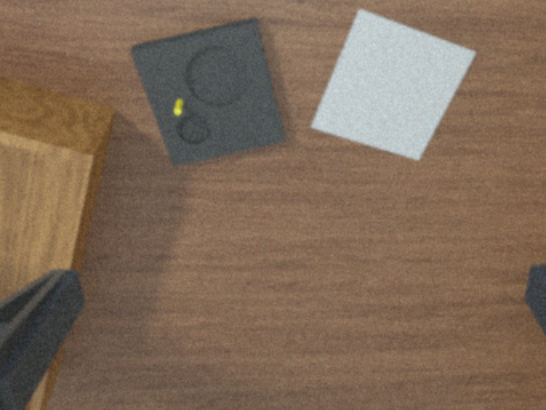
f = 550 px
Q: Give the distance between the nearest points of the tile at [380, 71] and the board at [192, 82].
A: about 0.02 m
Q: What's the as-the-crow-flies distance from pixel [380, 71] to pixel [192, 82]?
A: about 0.15 m
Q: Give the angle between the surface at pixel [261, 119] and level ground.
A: about 0°
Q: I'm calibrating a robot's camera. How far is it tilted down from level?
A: about 57°
